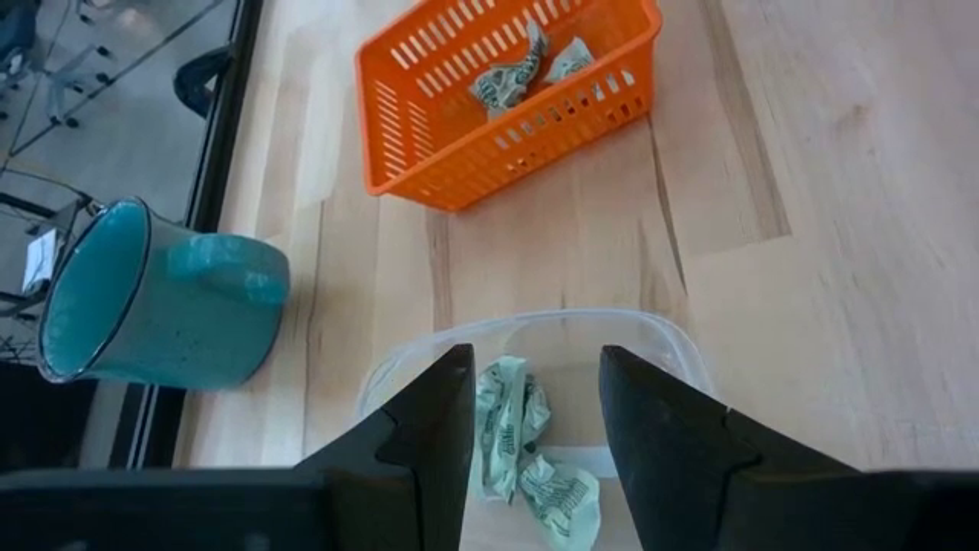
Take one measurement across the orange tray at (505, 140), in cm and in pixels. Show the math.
Real size ≈ 15.4 cm
Edge pixels: (360, 106), (650, 106)
Size in the image = 650 - 360 = 290 px
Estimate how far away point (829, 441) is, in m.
0.169
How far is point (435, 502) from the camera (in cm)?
6.7
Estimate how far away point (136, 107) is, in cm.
301.9
